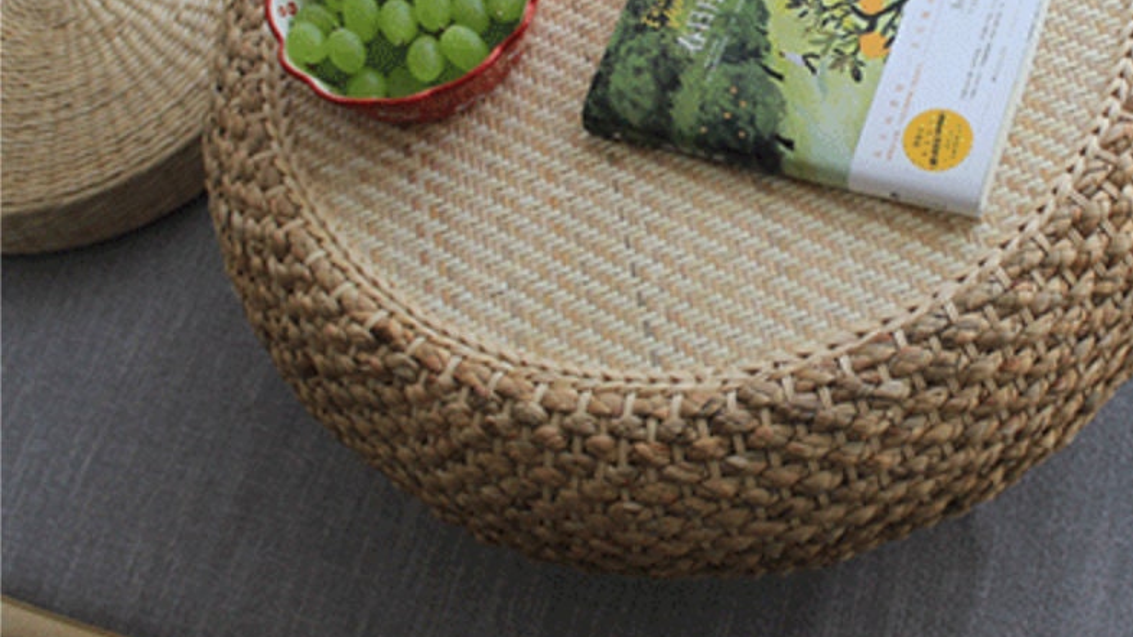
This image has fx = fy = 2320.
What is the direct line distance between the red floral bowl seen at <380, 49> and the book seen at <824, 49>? Roughly 21.1 cm.
